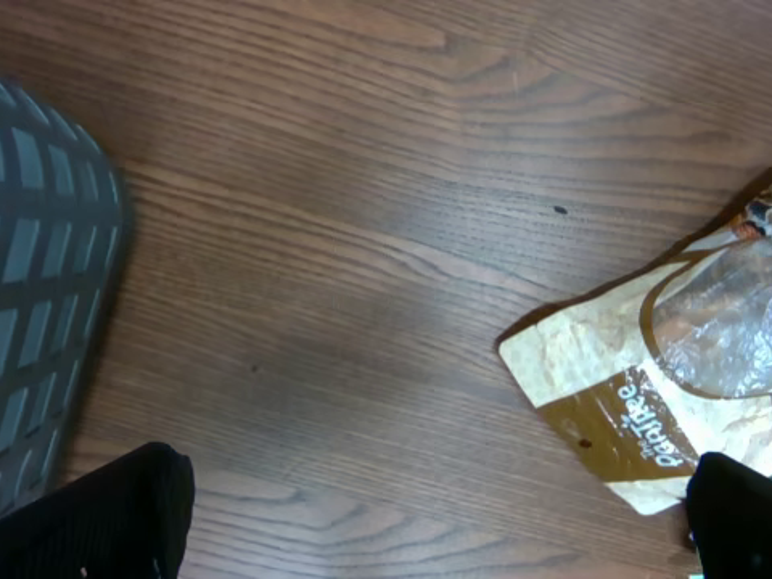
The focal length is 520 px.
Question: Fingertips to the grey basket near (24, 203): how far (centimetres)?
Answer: 18.2 cm

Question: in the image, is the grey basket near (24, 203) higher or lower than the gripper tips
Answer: higher

